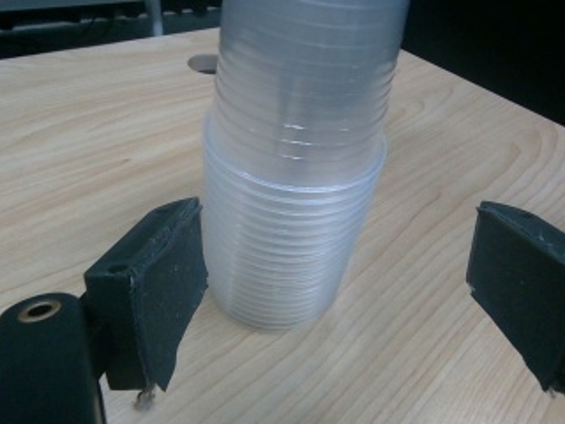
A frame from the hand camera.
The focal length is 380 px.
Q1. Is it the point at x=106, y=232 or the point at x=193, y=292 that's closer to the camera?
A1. I'd say the point at x=193, y=292.

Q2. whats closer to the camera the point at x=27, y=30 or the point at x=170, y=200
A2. Closer: the point at x=170, y=200

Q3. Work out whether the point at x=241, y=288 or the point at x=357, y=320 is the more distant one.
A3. The point at x=357, y=320, by depth.

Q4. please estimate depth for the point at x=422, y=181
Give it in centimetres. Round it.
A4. It's 29 cm away.

